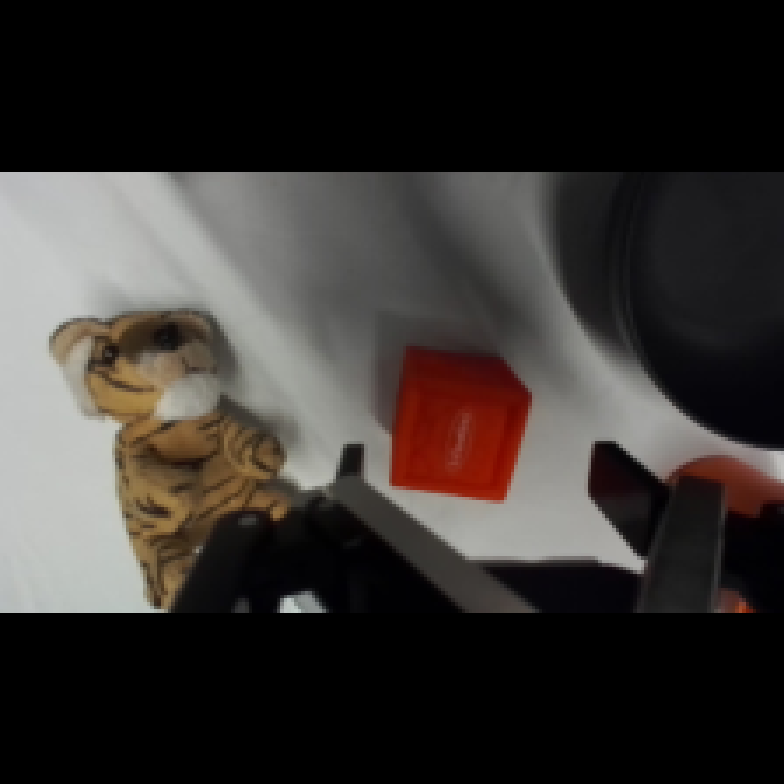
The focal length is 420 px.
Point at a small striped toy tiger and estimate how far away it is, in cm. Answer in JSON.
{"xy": [166, 428], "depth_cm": 20.4}
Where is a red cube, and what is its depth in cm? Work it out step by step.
Location: (460, 421)
Opposite edges: (397, 415), (522, 434)
Apparent span = √((522 − 397)² + (434 − 415)²) = 126 px
True span ≈ 5.8 cm
Depth = focal length × true span / apparent span = 420 × 5.8 / 126 = 19.3 cm
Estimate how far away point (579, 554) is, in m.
0.273
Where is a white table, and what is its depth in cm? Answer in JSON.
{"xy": [316, 264], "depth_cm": 21.6}
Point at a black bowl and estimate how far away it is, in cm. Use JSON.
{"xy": [691, 288], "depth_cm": 21.5}
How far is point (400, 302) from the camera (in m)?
0.222
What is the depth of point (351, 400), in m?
0.240
